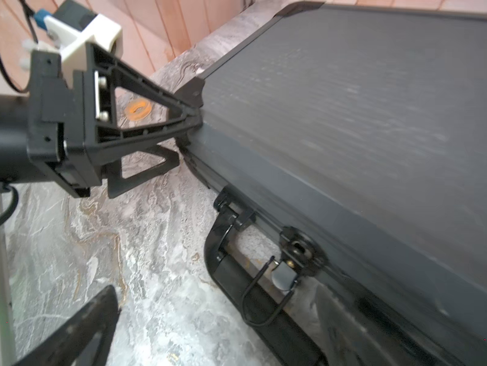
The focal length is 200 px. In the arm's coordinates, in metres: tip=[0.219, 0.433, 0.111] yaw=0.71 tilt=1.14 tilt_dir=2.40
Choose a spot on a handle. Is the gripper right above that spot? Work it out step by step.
Handle: at (254, 301)
Going straight down, the gripper lands at: (244, 318)
Error right in the image ≈ 0.009 m
Error up in the image ≈ 0.009 m
Image right, in the arm's axes = (cos(yaw), sin(yaw)) = (cos(0.71), sin(0.71)) = (0.758, 0.652)
Image up, in the arm's axes = (-sin(yaw), cos(yaw)) = (-0.652, 0.758)
Move = error right × image right + error up × image up = 0.009 × (0.758, 0.652) + 0.009 × (-0.652, 0.758) = (0.001, 0.013) m
Goal = tip + move = (0.219, 0.433) + (0.001, 0.013) = (0.220, 0.446) m
Distance to move = √(0.001² + 0.013²) = 0.013 m
Lined up (within 0.02 m)? 0.013 < 0.02, so yes
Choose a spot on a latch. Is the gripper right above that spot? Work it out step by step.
Latch: at (299, 250)
Going straight down, the gripper lands at: (244, 318)
Error right in the image ≈ 0.045 m
Error up in the image ≈ 0.031 m
Image right, in the arm's axes = (cos(yaw), sin(yaw)) = (cos(0.71), sin(0.71)) = (0.758, 0.652)
Image up, in the arm's axes = (-sin(yaw), cos(yaw)) = (-0.652, 0.758)
Move = error right × image right + error up × image up = 0.045 × (0.758, 0.652) + 0.031 × (-0.652, 0.758) = (0.014, 0.053) m
Goal = tip + move = (0.219, 0.433) + (0.014, 0.053) = (0.233, 0.486) m
Distance to move = √(0.014² + 0.053²) = 0.055 m
Lined up (within 0.02 m)? 0.055 ≥ 0.02, so no
